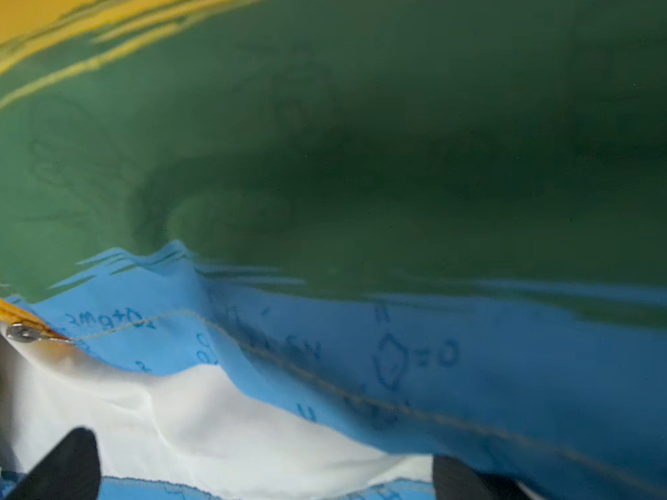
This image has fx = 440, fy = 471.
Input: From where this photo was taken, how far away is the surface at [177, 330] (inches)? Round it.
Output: Somewhere near 5 inches.
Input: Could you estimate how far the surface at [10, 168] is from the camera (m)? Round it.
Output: Roughly 0.10 metres.
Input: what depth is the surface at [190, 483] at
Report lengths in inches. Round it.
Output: The surface at [190, 483] sits about 6 inches away.
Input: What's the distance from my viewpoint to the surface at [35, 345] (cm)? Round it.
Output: It's roughly 17 centimetres from the lens.
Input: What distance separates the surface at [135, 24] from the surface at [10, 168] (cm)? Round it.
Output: Looks like 6 centimetres.
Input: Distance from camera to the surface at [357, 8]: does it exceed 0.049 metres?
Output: Yes.
